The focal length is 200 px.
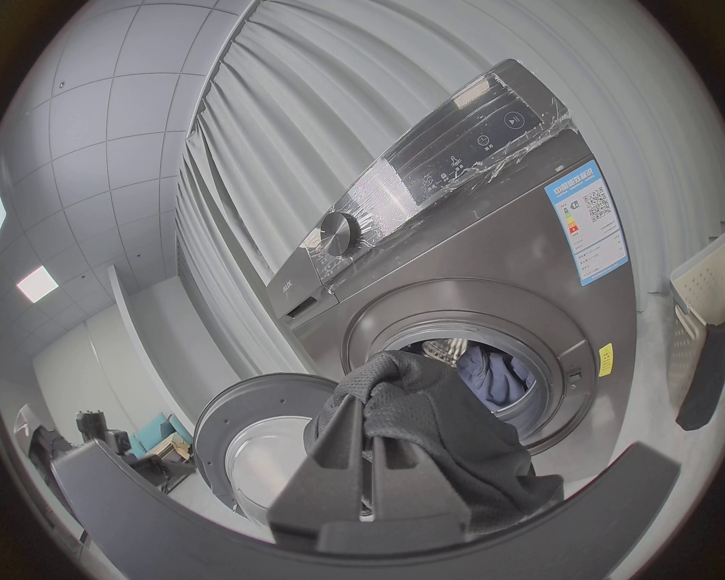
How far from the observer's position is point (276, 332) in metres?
1.316

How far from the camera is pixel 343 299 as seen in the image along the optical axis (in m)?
0.316

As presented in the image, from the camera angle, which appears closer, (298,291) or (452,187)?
(452,187)

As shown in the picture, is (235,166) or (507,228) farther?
(235,166)

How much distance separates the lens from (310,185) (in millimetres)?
863

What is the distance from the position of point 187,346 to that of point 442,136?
14.882 ft

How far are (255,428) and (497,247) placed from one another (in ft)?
1.621

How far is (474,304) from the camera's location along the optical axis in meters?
0.221

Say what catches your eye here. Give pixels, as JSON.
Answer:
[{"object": "laundry basket", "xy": [699, 303]}]

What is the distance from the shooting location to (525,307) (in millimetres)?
185

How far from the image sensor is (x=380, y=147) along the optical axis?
691mm

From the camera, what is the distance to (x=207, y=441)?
27.0 cm

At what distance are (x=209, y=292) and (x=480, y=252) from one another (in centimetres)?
251.5

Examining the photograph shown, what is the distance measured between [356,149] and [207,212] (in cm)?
132.1

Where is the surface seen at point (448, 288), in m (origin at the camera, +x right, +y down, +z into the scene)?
(0.105, -0.001, 0.229)

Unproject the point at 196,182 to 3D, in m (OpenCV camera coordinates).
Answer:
(-1.427, -0.920, 1.232)

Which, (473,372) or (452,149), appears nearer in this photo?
(452,149)

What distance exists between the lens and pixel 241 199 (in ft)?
3.775
